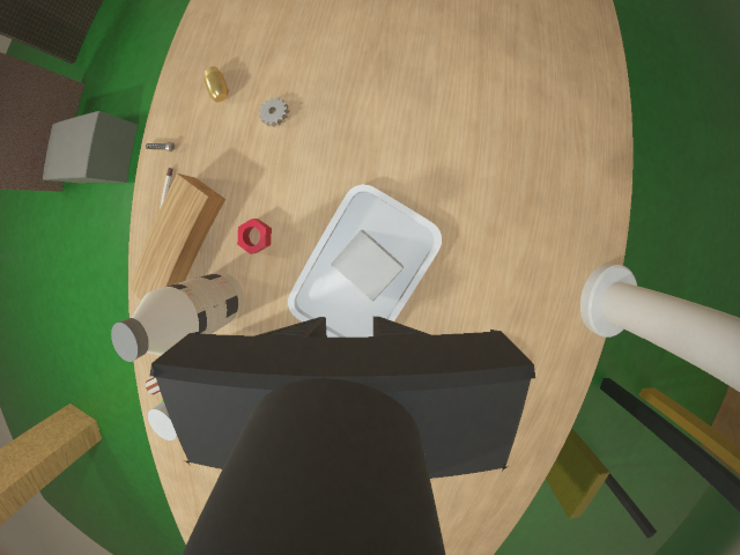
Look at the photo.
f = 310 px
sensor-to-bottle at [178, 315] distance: 209 millimetres
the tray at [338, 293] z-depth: 315 millimetres
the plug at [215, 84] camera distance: 266 millimetres
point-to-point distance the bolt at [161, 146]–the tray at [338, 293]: 284 millimetres
